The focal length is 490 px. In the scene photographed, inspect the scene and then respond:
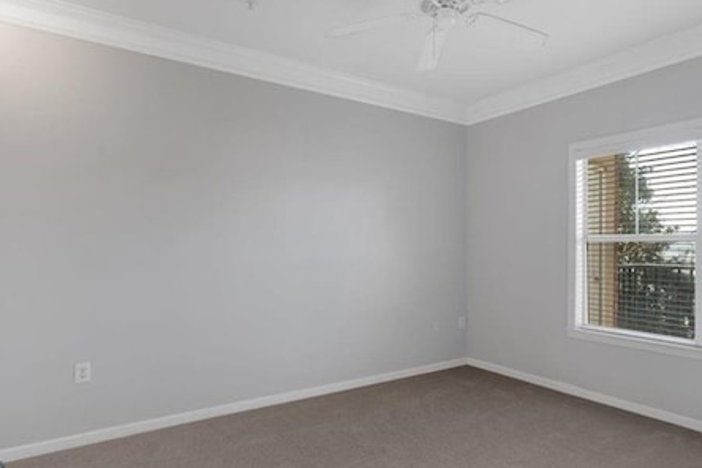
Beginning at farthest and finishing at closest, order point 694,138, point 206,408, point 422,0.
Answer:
1. point 206,408
2. point 694,138
3. point 422,0

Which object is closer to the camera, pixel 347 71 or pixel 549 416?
pixel 549 416

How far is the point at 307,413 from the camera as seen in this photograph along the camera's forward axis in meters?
3.70

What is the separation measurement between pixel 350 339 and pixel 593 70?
2987mm

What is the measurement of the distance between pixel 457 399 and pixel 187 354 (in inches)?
82.3

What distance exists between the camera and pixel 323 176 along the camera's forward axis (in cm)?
424

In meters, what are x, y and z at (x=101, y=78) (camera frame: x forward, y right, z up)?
(3.43, -1.57, 0.99)

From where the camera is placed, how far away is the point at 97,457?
307 centimetres

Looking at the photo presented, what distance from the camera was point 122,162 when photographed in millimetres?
3471

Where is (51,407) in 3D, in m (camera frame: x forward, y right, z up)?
(3.23, -1.80, -1.06)

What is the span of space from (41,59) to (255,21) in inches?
50.3

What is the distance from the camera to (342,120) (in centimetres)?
436

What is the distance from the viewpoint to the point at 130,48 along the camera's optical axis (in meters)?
3.51

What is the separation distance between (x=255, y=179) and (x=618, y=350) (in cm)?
309

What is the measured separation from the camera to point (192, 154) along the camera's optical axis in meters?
3.68

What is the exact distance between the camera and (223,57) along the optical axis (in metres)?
3.79

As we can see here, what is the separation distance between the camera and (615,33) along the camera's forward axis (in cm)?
323

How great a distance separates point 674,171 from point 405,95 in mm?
2399

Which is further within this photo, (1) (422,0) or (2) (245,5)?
(2) (245,5)

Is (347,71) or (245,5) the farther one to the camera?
(347,71)

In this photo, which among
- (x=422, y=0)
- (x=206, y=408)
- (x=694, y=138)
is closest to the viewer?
(x=422, y=0)

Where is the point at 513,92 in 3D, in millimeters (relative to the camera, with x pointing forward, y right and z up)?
(4464, 1508, 1309)

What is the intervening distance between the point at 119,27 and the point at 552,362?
4088 mm
